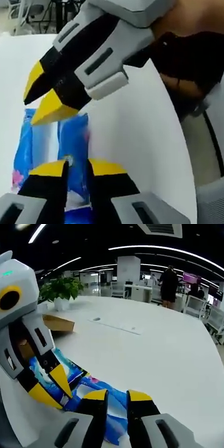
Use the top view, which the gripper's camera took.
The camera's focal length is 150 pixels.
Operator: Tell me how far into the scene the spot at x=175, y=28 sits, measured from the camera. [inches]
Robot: Around 4.2 inches.
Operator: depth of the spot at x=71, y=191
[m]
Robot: Roughly 0.147 meters from the viewpoint.
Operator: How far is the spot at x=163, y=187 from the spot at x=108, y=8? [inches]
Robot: I'd say 10.0 inches.
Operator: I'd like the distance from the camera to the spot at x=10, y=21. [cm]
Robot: Somewhere near 202.8 centimeters.
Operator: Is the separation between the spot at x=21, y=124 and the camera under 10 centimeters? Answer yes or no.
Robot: No
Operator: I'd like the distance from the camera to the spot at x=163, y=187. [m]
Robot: About 0.211 meters from the camera.
